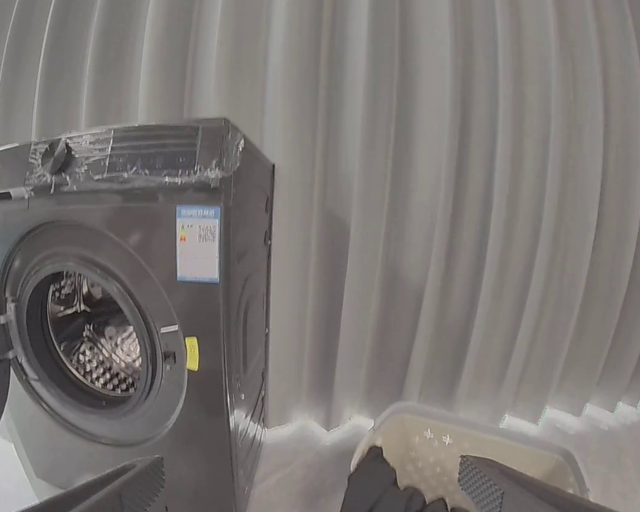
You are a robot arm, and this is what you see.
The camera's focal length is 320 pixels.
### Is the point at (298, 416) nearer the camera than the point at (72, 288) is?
No.

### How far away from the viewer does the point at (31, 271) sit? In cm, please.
45.9

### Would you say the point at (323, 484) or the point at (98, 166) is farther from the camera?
point at (323, 484)

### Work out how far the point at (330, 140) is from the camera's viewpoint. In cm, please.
87.8

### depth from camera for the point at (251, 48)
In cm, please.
84.0

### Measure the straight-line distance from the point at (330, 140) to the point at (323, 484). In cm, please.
95.0

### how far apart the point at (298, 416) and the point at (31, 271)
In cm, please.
87.5

